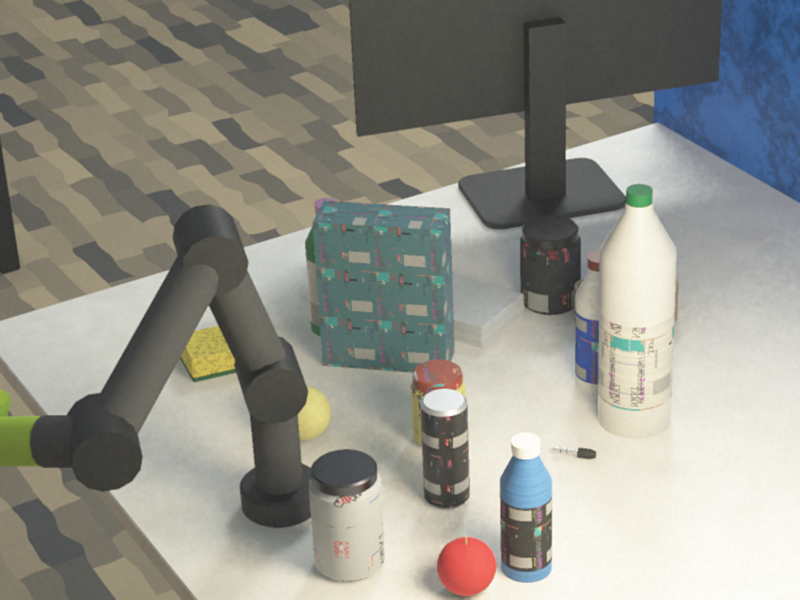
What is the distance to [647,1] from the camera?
2813 mm

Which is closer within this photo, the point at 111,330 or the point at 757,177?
the point at 111,330

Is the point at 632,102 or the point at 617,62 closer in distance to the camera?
the point at 617,62

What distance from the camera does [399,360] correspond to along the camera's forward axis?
2.502m

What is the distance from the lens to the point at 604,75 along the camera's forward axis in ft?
9.354

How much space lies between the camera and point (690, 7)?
283.7 cm

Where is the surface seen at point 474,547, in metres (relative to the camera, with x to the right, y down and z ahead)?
(0.079, 0.262, 2.091)

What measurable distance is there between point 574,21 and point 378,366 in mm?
621

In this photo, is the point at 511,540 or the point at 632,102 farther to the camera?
the point at 632,102

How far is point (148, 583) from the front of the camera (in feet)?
10.409

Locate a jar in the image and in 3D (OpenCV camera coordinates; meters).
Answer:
[346,515], at (-0.057, 0.228, 2.090)

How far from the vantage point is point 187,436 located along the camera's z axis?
2402 millimetres

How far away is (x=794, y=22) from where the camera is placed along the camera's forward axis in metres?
2.762

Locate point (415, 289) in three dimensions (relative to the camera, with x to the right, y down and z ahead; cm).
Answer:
(1.9, -1.3, 244.5)

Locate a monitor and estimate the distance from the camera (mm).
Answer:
(528, 73), 2791 mm

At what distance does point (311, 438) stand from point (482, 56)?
0.695m

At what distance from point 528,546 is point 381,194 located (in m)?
2.301

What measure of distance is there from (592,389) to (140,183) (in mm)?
2190

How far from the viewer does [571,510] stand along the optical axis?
88.13 inches
